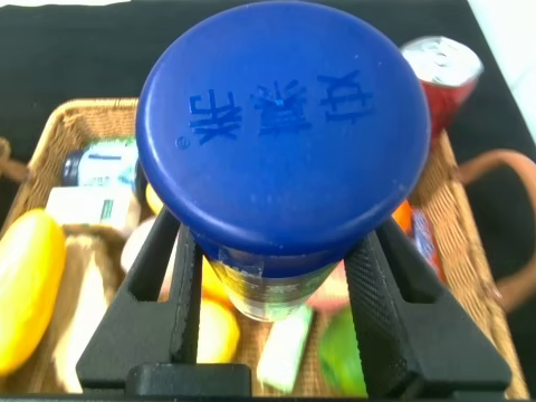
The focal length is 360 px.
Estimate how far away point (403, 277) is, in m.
0.087
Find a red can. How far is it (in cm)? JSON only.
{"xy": [444, 63], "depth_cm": 26.7}
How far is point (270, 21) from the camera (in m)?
0.074
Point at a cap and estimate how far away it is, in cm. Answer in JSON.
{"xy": [284, 121], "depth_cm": 6.6}
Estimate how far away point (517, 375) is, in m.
0.241
